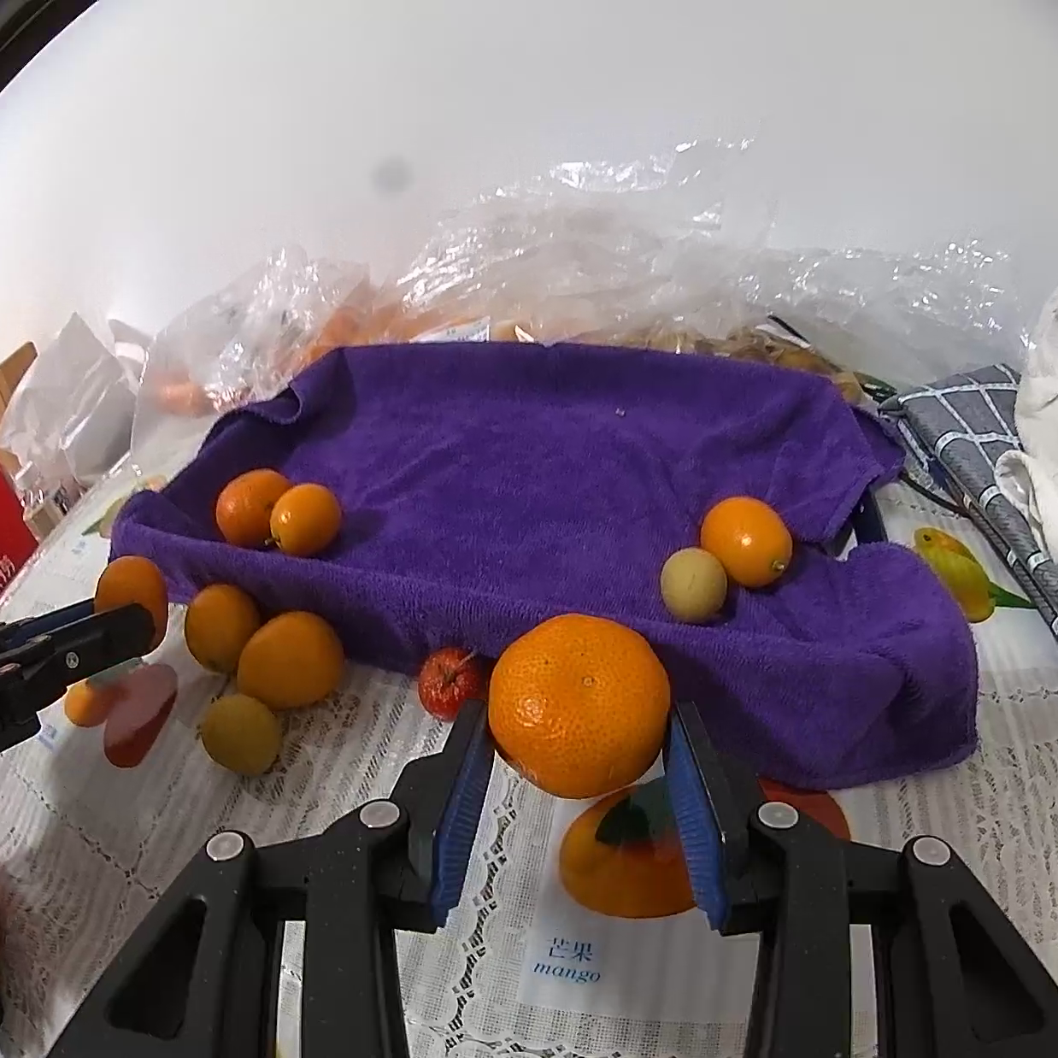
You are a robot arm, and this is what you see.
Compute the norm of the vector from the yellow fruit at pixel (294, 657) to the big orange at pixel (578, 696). 4.0 inches
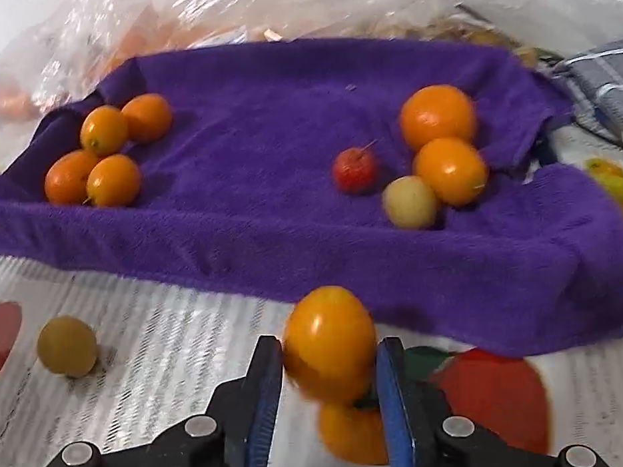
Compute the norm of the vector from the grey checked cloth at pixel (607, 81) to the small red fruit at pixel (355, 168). 7.9 inches
